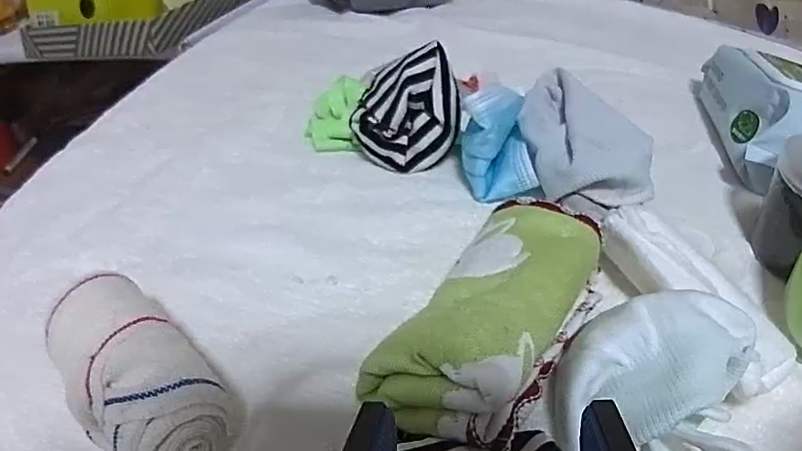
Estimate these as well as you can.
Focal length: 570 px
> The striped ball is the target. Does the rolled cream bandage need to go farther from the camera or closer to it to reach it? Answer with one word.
farther
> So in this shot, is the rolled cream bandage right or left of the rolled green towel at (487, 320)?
left
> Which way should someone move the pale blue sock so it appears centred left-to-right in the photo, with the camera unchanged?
left
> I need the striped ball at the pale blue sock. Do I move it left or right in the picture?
right
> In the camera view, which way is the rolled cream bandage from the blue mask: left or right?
left
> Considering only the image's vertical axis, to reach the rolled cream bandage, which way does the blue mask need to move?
down
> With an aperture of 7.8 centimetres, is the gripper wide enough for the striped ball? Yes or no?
yes
